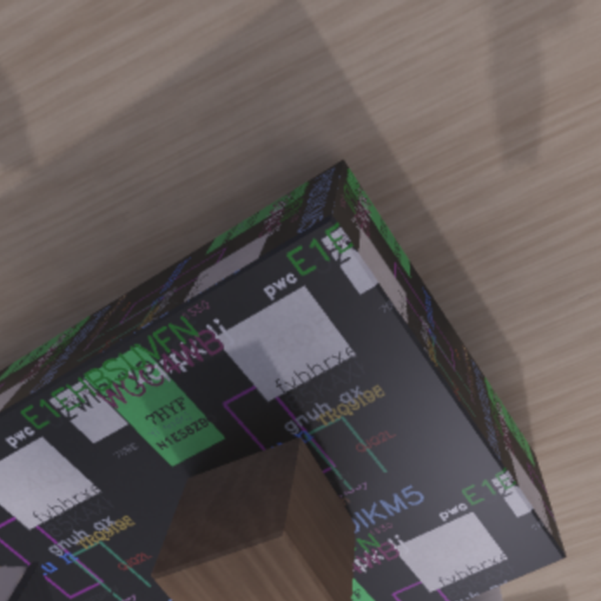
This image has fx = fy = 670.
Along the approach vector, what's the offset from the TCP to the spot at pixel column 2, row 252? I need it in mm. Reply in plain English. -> Still 73 mm.
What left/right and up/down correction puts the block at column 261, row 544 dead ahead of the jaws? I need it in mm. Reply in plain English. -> Correction is 14 mm to the left and 6 mm up.
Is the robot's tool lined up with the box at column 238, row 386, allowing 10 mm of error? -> no
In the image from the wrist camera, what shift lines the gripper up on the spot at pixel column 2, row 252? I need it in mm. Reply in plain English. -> Move the gripper 87 mm to the left and 35 mm up.
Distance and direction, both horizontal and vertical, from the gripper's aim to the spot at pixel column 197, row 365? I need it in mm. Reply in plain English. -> Translate 30 mm to the left and 27 mm up.
